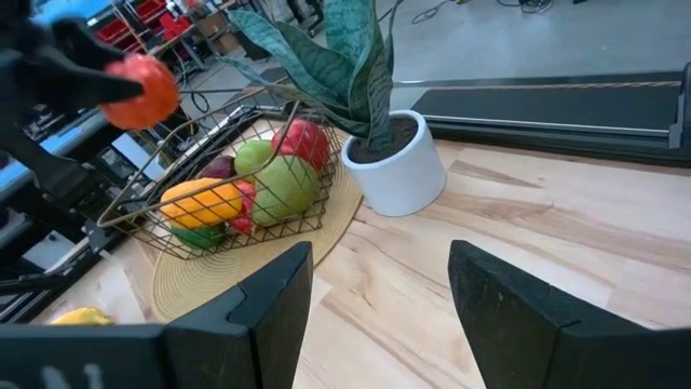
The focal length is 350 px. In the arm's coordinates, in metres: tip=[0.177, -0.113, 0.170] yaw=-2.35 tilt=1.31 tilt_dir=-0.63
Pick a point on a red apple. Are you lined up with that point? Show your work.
Red apple: at (305, 142)
Spot straight below the gripper: below the picture
Error right in the picture ≈ -0.134 m
Error up in the picture ≈ 0.347 m
Picture right, in the arm's axes = (cos(yaw), sin(yaw)) = (cos(-2.35), sin(-2.35)) = (-0.703, -0.711)
Picture up, in the arm's axes = (-sin(yaw), cos(yaw)) = (0.711, -0.703)
Move = error right × picture right + error up × picture up = -0.134 × (-0.703, -0.711) + 0.347 × (0.711, -0.703) = (0.341, -0.149) m
New position = tip + move = (0.177, -0.113) + (0.341, -0.149) = (0.518, -0.262) m
Distance to move = √(0.341² + (-0.149)²) = 0.372 m
Lined up (within 0.02 m)? 0.372 ≥ 0.02, so no
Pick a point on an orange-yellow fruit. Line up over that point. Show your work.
Orange-yellow fruit: at (202, 202)
Spot straight below the gripper: below the picture
Error right in the picture ≈ -0.251 m
Error up in the picture ≈ 0.254 m
Picture right, in the arm's axes = (cos(yaw), sin(yaw)) = (cos(-2.35), sin(-2.35)) = (-0.703, -0.711)
Picture up, in the arm's axes = (-sin(yaw), cos(yaw)) = (0.711, -0.703)
Move = error right × picture right + error up × picture up = -0.251 × (-0.703, -0.711) + 0.254 × (0.711, -0.703) = (0.357, 0.000) m
New position = tip + move = (0.177, -0.113) + (0.357, 0.000) = (0.534, -0.113) m
Distance to move = √(0.357² + 0.000²) = 0.357 m
Lined up to begin with (within 0.02 m)? 0.357 ≥ 0.02, so no
